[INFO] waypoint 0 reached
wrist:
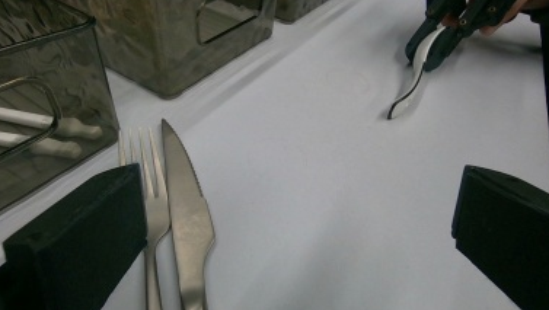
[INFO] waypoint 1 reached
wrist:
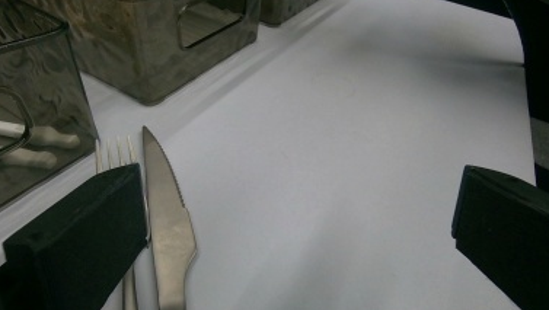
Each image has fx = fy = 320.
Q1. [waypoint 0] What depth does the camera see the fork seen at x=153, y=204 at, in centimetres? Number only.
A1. 17.4

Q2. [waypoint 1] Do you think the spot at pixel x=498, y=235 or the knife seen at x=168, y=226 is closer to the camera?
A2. spot at pixel x=498, y=235

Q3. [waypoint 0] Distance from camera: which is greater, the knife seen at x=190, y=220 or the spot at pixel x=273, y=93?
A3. spot at pixel x=273, y=93

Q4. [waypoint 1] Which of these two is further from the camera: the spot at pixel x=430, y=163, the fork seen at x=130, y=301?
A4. spot at pixel x=430, y=163

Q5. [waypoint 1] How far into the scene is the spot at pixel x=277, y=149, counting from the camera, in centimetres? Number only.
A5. 21.8

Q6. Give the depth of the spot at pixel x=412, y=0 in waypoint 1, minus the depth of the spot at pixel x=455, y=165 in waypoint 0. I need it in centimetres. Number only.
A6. 23.6

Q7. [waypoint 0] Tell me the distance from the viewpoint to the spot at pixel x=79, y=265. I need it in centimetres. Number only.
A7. 6.1

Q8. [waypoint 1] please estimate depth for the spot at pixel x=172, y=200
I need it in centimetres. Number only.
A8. 17.7

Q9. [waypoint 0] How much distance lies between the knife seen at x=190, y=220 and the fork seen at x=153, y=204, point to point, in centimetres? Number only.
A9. 2.3

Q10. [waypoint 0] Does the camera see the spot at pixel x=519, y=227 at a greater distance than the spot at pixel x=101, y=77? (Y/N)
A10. N.

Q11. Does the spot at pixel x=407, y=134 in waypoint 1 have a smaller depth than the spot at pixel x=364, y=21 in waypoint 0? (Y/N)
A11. Y.

